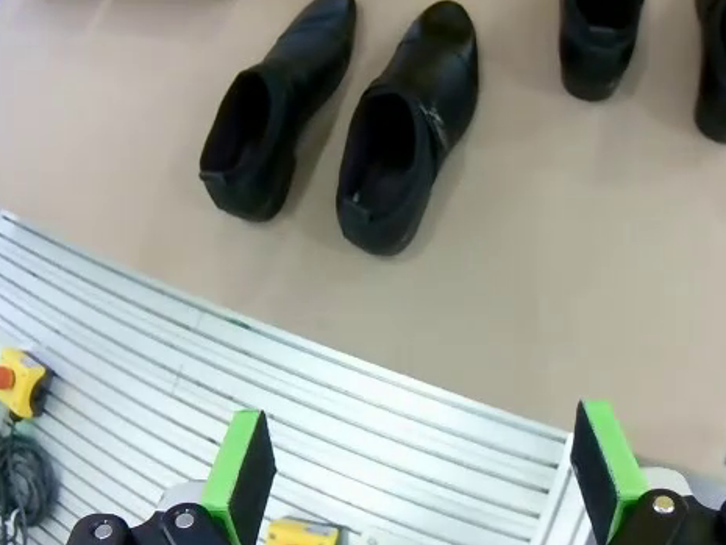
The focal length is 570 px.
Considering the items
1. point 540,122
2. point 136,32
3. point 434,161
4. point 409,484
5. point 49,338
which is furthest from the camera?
point 49,338

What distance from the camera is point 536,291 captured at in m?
0.49

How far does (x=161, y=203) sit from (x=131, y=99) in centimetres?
15.8

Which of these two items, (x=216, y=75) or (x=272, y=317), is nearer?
(x=272, y=317)

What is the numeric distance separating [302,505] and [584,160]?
498 mm

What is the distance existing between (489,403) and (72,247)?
0.66 meters

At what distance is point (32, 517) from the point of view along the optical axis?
0.70m

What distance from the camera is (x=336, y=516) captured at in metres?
0.63

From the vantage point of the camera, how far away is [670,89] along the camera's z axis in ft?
1.61

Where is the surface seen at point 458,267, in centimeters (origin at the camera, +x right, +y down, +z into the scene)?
(8.6, -0.4, 51.2)

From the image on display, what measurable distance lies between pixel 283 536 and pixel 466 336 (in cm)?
31.0

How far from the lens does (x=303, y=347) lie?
0.68 meters

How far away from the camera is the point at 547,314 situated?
48.5 cm

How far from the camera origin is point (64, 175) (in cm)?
65.2

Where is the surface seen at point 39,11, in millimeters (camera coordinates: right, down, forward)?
(-531, -410, 745)

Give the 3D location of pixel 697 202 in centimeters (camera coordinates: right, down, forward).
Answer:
(31.3, -6.5, 46.7)

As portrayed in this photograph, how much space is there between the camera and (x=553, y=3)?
0.54 meters

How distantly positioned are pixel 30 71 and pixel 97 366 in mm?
448

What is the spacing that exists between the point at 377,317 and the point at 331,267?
0.215 feet

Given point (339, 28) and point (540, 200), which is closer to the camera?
point (540, 200)

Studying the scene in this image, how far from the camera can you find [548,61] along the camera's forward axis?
528mm

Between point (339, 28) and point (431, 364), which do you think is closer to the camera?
point (431, 364)

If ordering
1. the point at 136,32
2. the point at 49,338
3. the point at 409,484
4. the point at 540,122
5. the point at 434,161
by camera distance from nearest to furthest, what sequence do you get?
the point at 434,161 < the point at 540,122 < the point at 409,484 < the point at 136,32 < the point at 49,338
